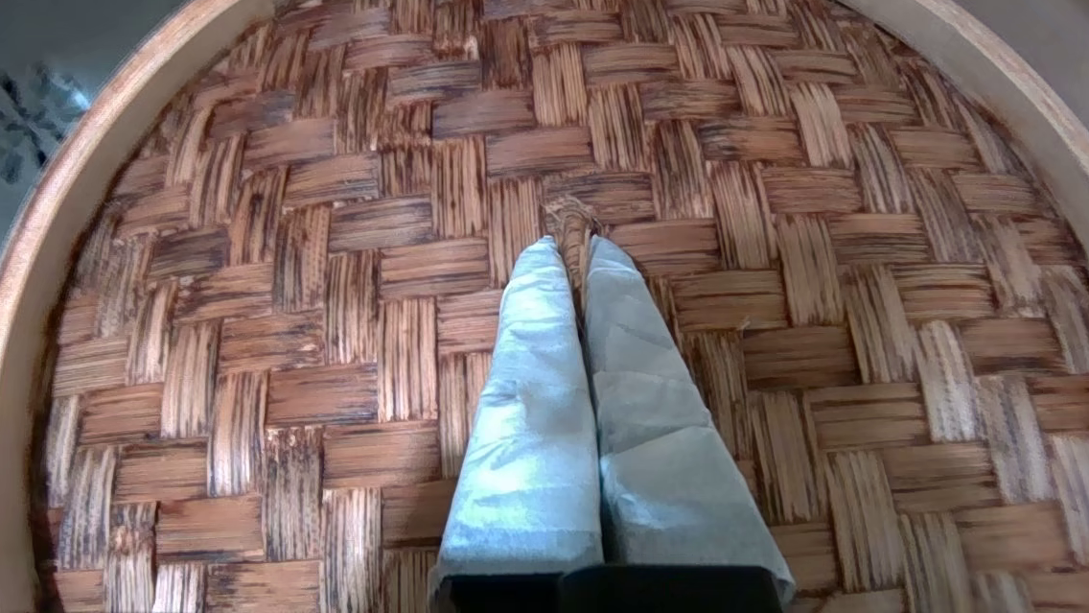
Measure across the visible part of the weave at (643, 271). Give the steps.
Physical size ≈ 25.7 cm
Opposite edges: (71, 270), (1086, 273)
Size in pixels = sqrt((1086 - 71)^2 + (273 - 270)^2) = 1015 px
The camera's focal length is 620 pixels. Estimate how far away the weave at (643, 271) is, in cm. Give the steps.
Depth = focal length * physical size / size in pixels = 620 * 25.7 / 1015 = 15.7 cm
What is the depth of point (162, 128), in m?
0.180
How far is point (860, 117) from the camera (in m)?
0.167
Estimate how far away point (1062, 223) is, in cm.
15.5
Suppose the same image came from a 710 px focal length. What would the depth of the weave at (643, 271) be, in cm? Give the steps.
Depth = focal length * physical size / size in pixels = 710 * 25.7 / 1015 = 18.0 cm
